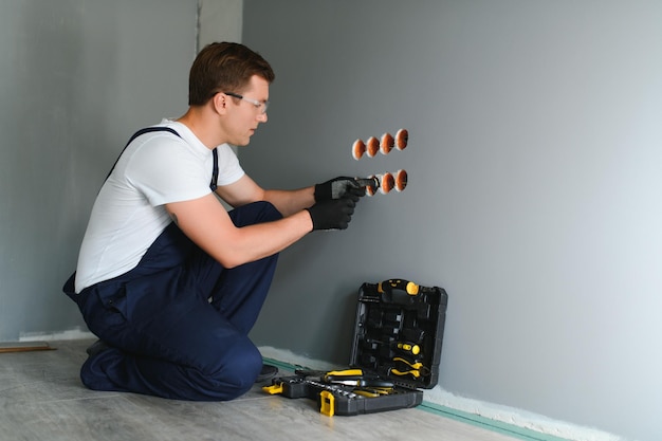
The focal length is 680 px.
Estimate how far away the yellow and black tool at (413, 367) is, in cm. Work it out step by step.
Edges: (392, 359), (425, 368)
Real span across the view: about 11.5 cm
Apparent span = sqrt((425 - 392)^2 + (368 - 359)^2) = 34 px
Depth = focal length * real span / apparent span = 680 * 11.5 / 34 = 230.0 cm
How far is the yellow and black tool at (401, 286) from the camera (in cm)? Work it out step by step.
Edges: (377, 285), (419, 288)
Real span across the view: about 14.8 cm
Apparent span = sqrt((419 - 377)^2 + (288 - 285)^2) = 42 px
Depth = focal length * real span / apparent span = 680 * 14.8 / 42 = 239.6 cm
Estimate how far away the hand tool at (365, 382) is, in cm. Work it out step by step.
Edges: (330, 382), (393, 383)
Real span across the view: about 20.2 cm
Apparent span = sqrt((393 - 330)^2 + (383 - 382)^2) = 63 px
Depth = focal length * real span / apparent span = 680 * 20.2 / 63 = 218.0 cm
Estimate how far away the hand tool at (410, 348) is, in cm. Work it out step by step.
Edges: (396, 347), (420, 350)
Real span across the view: about 8.1 cm
Apparent span = sqrt((420 - 396)^2 + (350 - 347)^2) = 24 px
Depth = focal length * real span / apparent span = 680 * 8.1 / 24 = 229.5 cm
